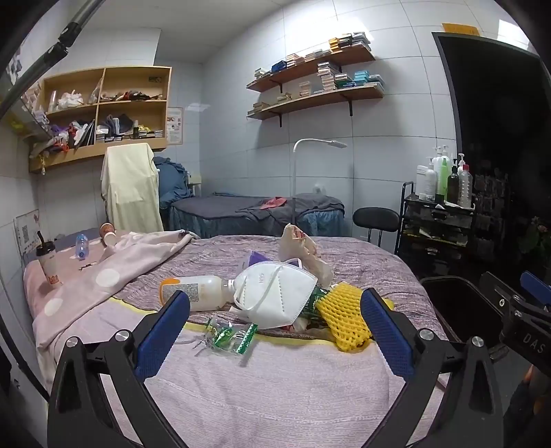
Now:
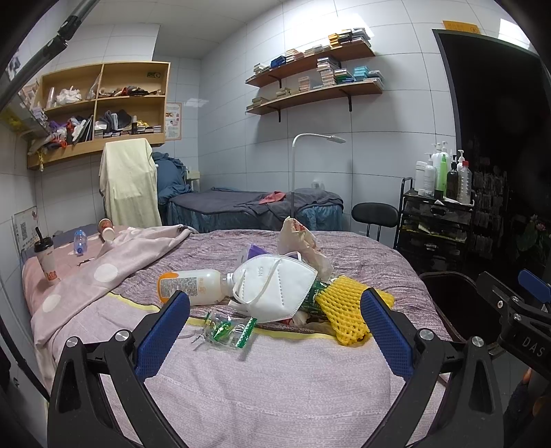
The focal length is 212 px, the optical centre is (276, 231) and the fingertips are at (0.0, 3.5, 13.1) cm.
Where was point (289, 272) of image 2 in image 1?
[289, 279]
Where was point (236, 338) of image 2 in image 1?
[237, 344]
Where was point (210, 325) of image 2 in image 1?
[211, 331]
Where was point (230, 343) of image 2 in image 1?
[231, 349]
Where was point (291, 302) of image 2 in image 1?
[291, 308]
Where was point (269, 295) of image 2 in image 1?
[270, 301]
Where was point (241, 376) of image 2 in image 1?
[242, 381]
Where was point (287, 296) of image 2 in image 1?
[288, 303]
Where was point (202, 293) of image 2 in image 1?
[203, 299]
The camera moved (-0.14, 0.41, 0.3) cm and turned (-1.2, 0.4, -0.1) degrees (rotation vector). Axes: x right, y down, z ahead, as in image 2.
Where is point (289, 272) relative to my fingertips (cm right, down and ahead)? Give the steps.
Same point in image 1: (289, 279)
Lens distortion: small
Without the rotation = (289, 279) rotated by (1.2, -0.4, 0.1) degrees = (287, 274)
Disparity in x = 287 - 289 = -2 px, too small to triangulate
Depth ≈ 27.6 cm
Right of the camera = (x - centre x) * depth / focal length = (289 - 276) * 27.6 / 212 = 1.7 cm
Down from the camera = (y - centre y) * depth / focal length = (272 - 231) * 27.6 / 212 = 5.3 cm
Offset = (right, down, depth) - fingertips = (1.7, 5.3, 27.6) - (0.0, 3.5, 13.1) = (1.7, 1.8, 14.5) cm
Between the fingers? no
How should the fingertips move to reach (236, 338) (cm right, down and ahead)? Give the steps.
Same point in image 1: (237, 344)
Lens distortion: too large to triangulate
Depth ≈ 23.4 cm
Right of the camera ≈ -5.0 cm
Down from the camera ≈ 13.2 cm
Offset = (right, down, depth) - fingertips = (-5.0, 13.2, 23.4) - (0.0, 3.5, 13.1) = (-5.0, 9.7, 10.3) cm
Between the fingers? no
